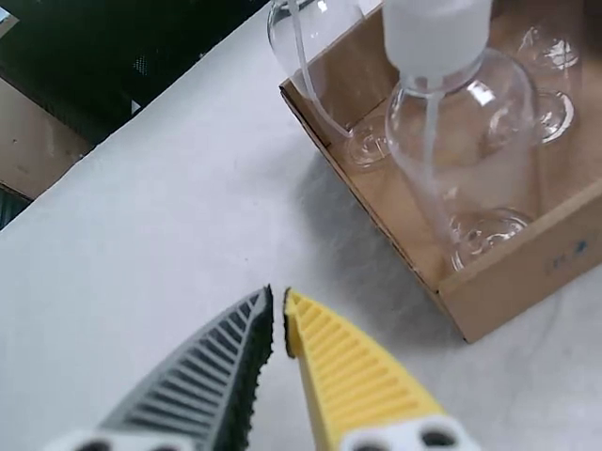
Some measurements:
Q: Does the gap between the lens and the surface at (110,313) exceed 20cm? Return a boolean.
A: True
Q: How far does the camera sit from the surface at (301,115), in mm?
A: The camera is 201mm from the surface at (301,115).
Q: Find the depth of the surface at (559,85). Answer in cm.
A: It's 18.3cm away.
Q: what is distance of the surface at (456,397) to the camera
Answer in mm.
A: Looks like 150mm.
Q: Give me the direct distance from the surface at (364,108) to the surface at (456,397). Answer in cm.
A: ~13.4cm
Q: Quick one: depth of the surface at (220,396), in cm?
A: Depth: 8.9cm.
